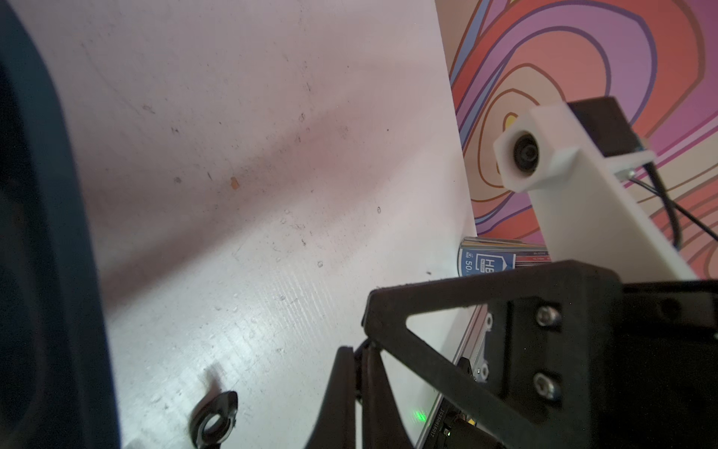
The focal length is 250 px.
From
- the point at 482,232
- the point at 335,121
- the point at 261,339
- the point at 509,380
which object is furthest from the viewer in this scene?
the point at 482,232

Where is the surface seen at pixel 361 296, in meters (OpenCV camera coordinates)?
(0.001, 0.060, 0.212)

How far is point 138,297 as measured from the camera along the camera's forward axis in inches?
4.27

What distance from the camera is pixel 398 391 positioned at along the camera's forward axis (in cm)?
25.3

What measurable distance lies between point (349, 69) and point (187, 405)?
22.9 centimetres

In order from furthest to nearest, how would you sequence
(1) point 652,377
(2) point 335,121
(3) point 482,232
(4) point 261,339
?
(3) point 482,232 → (2) point 335,121 → (4) point 261,339 → (1) point 652,377

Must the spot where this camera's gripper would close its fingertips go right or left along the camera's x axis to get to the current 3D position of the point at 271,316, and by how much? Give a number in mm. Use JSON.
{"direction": "left", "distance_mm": 54}

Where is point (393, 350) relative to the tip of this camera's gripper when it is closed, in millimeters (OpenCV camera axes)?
(13, -4, 0)

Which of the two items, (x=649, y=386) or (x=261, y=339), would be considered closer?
(x=649, y=386)

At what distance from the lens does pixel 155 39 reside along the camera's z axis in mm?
112

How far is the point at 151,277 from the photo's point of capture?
11.2 centimetres

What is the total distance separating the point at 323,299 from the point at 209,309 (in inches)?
2.95

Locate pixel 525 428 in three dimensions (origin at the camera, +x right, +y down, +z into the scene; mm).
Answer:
(57, 67, 86)

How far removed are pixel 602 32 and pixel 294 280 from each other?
1.378 feet

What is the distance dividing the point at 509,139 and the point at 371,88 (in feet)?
0.434

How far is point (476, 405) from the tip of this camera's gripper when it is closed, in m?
0.044

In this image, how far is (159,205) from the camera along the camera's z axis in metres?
0.113

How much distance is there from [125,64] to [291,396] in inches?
7.37

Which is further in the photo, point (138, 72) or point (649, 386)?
point (138, 72)

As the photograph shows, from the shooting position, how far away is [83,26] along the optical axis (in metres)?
0.096

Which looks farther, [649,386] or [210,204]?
[210,204]

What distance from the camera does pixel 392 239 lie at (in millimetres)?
244

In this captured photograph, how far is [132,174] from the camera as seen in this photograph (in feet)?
0.350

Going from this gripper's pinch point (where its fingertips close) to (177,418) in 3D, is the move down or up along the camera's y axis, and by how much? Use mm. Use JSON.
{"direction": "down", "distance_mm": 38}

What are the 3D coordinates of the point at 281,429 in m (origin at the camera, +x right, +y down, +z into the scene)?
(-0.050, 0.124, 0.159)

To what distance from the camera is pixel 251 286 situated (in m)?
0.144

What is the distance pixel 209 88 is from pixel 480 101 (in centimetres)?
39.3
